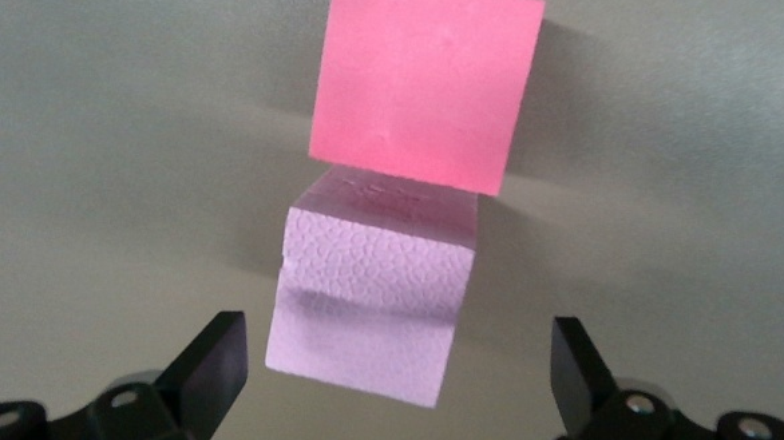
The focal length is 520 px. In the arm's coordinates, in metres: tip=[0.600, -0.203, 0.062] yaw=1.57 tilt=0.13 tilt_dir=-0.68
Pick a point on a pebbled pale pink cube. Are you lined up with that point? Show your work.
Pebbled pale pink cube: at (372, 304)
Where the gripper would land: (401, 337)
Gap right in the image ≈ -0.009 m
Gap up in the image ≈ 0.011 m
Image right, in the arm's axes = (cos(yaw), sin(yaw)) = (cos(1.57), sin(1.57)) = (0.001, 1.000)
Image up, in the arm's axes = (-sin(yaw), cos(yaw)) = (-1.000, 0.001)
Move = gap right · image right + gap up · image up = -0.009 · (0.001, 1.000) + 0.011 · (-1.000, 0.001) = (-0.011, -0.009) m
Goal = tip + move = (0.600, -0.203) + (-0.011, -0.009) = (0.589, -0.212) m
Length of the move = √((-0.011)² + (-0.009)²) = 0.014 m
Lined up (within 0.02 m)? 0.014 < 0.02, so yes
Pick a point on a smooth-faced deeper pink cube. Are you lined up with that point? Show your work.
Smooth-faced deeper pink cube: at (424, 76)
Where the gripper would land: (401, 337)
Gap right in the image ≈ 0.009 m
Gap up in the image ≈ 0.083 m
Image right, in the arm's axes = (cos(yaw), sin(yaw)) = (cos(1.57), sin(1.57)) = (0.001, 1.000)
Image up, in the arm's axes = (-sin(yaw), cos(yaw)) = (-1.000, 0.001)
Move = gap right · image right + gap up · image up = 0.009 · (0.001, 1.000) + 0.083 · (-1.000, 0.001) = (-0.083, 0.009) m
Goal = tip + move = (0.600, -0.203) + (-0.083, 0.009) = (0.517, -0.194) m
Length of the move = √((-0.083)² + 0.009²) = 0.083 m
Lined up (within 0.02 m)? 0.083 ≥ 0.02, so no
